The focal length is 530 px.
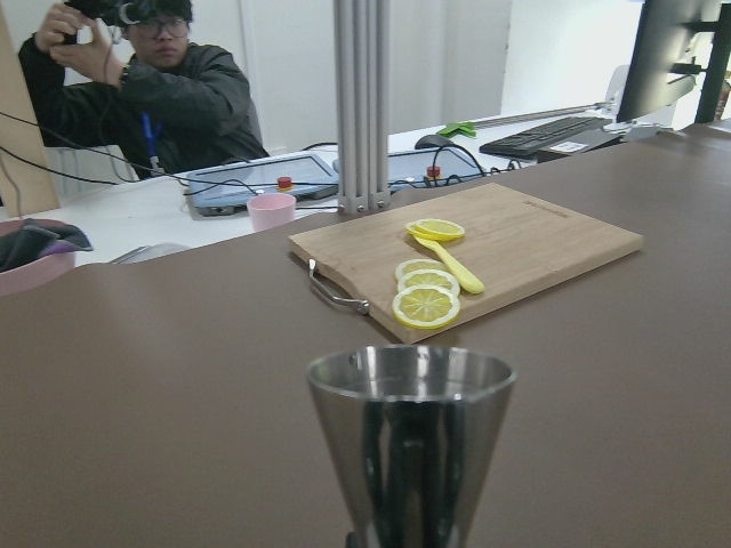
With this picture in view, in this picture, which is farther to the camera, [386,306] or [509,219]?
[509,219]

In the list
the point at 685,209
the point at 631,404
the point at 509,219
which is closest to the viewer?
the point at 631,404

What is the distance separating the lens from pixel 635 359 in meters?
0.430

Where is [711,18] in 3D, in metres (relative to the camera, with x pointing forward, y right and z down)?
(1.176, 0.770, -0.577)

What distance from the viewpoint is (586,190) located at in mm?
786

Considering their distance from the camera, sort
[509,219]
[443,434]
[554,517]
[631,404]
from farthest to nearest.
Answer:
1. [509,219]
2. [631,404]
3. [554,517]
4. [443,434]

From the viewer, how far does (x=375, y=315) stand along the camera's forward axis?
0.486 meters

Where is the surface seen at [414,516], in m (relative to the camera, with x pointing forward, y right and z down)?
(0.108, 0.010, 0.049)

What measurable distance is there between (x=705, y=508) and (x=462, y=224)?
1.299 ft

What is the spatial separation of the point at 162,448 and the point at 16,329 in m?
0.239

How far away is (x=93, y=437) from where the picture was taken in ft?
1.211

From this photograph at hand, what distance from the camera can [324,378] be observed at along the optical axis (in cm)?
12.4

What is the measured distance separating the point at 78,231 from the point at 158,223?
310 millimetres

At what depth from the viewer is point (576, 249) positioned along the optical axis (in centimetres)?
57.3

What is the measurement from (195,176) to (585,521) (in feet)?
3.449

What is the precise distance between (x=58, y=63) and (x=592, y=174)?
1.003 m

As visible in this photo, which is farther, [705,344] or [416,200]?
[416,200]

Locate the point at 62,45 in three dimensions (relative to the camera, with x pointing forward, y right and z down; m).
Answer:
(1.002, -0.577, -0.440)

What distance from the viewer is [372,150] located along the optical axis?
686mm

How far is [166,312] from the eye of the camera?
514 millimetres

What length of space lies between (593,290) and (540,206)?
19.1 centimetres

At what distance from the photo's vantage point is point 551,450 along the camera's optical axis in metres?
0.348
